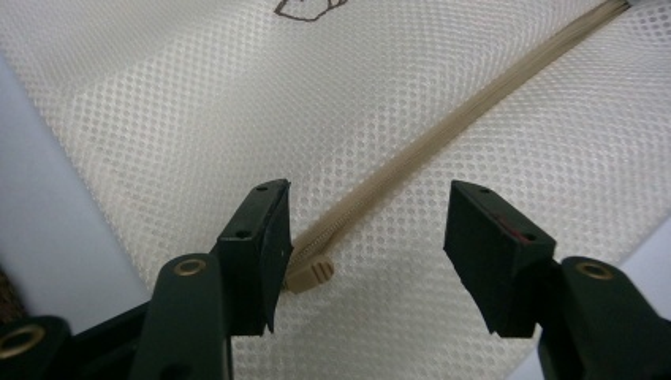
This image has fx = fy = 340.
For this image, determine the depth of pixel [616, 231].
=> 145 millimeters
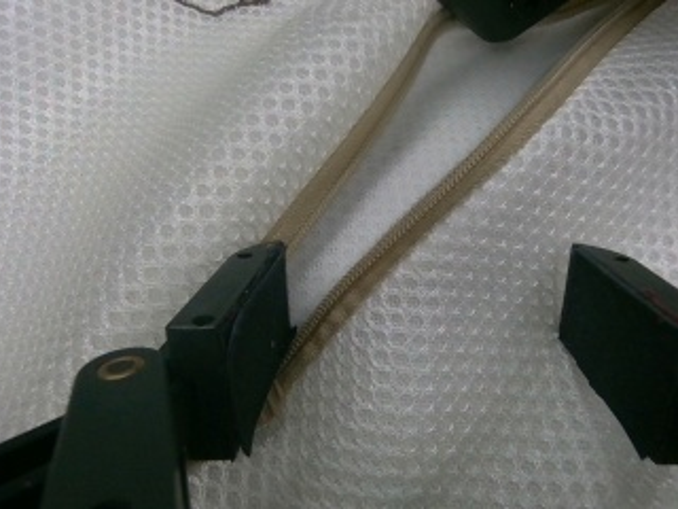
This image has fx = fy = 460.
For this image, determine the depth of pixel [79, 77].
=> 141 millimeters
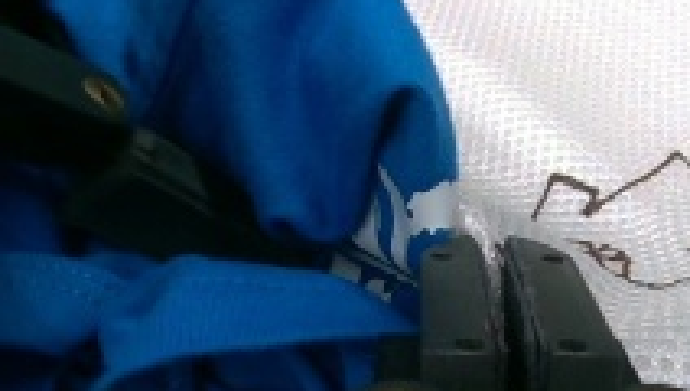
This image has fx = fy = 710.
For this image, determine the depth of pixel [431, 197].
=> 132 millimeters
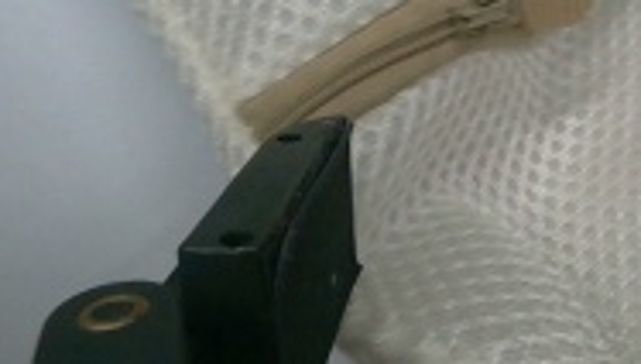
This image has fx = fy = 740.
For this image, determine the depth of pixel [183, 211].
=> 156 millimeters
